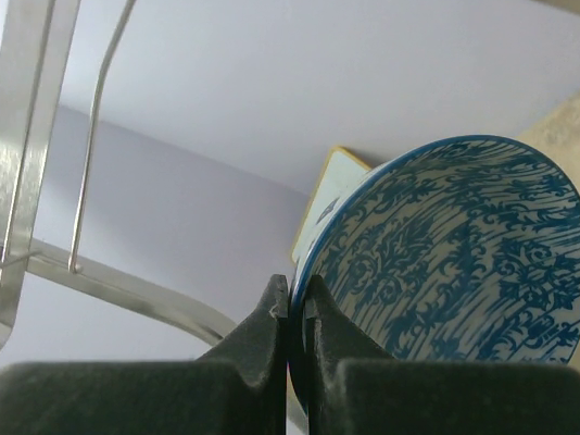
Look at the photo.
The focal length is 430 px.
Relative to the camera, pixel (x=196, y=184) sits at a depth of 93.4 centimeters.
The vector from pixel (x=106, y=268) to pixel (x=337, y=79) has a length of 43.0 centimeters.
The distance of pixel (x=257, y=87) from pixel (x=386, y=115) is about 19.4 centimeters.
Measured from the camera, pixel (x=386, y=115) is 59.4 centimeters away.
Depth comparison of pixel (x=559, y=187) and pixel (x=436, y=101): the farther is pixel (x=436, y=101).
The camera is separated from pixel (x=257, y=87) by 64.2 centimeters.
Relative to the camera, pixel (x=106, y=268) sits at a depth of 21.9 centimeters.
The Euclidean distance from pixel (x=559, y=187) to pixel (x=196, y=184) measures 84.0 centimeters.
